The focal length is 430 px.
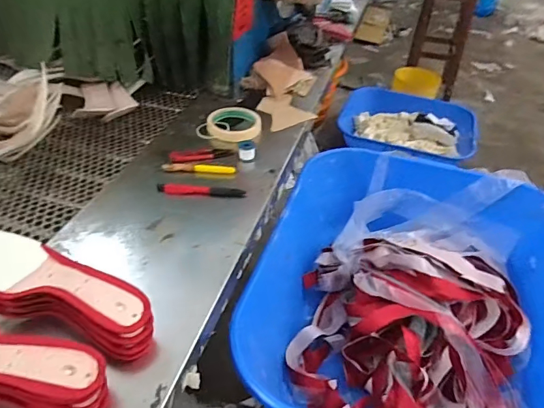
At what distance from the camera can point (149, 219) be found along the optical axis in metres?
0.572

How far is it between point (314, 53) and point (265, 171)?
1.313ft

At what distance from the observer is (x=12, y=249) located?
44.3 cm

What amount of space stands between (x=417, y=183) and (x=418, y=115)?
1.349 m

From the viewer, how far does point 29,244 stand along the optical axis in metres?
0.455

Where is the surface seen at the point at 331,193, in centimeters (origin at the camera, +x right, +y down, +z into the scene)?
(12.8, -2.2, 91.6)

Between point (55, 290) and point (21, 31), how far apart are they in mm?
681

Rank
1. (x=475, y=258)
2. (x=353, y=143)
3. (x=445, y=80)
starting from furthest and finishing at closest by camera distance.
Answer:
(x=445, y=80) > (x=353, y=143) > (x=475, y=258)

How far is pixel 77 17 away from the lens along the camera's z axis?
0.807m

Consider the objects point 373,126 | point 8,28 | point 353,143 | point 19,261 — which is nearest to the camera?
point 19,261

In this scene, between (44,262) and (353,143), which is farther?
(353,143)

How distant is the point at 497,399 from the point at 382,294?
0.692ft

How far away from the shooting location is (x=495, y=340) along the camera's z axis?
0.675 metres

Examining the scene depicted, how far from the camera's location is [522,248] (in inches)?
33.00

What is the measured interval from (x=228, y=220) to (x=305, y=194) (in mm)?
263

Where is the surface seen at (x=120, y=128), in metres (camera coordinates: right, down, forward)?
(-0.286, -0.143, 0.805)

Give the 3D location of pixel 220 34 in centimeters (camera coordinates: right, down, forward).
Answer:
(-9.5, -31.2, 78.8)

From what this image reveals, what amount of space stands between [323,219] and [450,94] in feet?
6.432

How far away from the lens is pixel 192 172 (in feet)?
2.178

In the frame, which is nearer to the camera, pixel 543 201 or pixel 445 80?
pixel 543 201

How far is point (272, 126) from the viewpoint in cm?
79.1

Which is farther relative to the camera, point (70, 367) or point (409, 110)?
point (409, 110)

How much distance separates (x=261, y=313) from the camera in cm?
62.0
